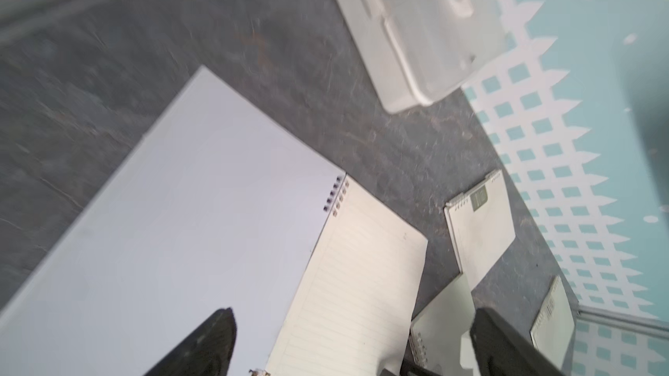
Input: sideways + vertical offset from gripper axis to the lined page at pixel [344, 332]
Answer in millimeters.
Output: It's 6 mm to the left and 205 mm down in the gripper's frame.
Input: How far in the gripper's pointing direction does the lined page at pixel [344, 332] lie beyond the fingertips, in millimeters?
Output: 138 mm or so.
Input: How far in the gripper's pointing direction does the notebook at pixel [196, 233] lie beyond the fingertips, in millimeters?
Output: 128 mm or so.
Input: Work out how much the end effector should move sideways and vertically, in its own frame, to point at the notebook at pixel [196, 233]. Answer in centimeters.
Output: The sideways and vertical offset from the gripper's axis to the notebook at pixel [196, 233] is 13.8 cm to the left and 5.9 cm down.
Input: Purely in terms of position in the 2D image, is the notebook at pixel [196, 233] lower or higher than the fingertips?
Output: In the 2D image, the notebook at pixel [196, 233] appears higher than the fingertips.
